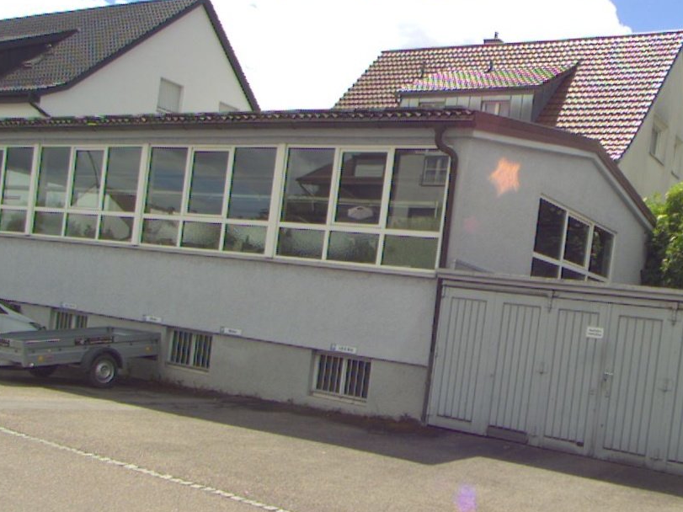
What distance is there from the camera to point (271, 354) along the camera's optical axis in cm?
1404

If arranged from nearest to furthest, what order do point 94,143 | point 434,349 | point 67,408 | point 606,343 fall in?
point 606,343 → point 67,408 → point 434,349 → point 94,143

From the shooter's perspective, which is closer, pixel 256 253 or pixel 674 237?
pixel 256 253

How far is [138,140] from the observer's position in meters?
16.6

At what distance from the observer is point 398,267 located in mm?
12661

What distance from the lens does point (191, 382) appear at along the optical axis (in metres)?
15.1

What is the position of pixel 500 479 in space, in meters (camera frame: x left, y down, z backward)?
(-1.66, 2.25, -8.42)

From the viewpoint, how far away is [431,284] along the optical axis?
1225 centimetres

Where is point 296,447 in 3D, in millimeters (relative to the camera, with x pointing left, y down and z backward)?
(511, 2104, -9476)

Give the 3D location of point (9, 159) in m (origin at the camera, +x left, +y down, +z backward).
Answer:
(7.93, -2.15, -21.86)

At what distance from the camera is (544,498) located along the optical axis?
304 inches

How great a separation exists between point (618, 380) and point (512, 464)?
5.97 ft

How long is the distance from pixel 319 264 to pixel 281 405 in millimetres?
2302

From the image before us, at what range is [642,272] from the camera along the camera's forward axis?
730 inches

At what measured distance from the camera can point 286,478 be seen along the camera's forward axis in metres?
7.43

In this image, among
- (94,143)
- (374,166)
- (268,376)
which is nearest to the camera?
(268,376)

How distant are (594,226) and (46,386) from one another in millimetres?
10278

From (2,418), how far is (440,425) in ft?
18.0

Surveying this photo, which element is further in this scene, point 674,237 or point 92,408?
point 674,237

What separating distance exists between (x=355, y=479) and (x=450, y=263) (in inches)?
193

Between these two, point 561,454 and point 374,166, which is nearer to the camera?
point 561,454

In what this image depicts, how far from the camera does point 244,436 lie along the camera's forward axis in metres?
9.89

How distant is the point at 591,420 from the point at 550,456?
0.68 meters
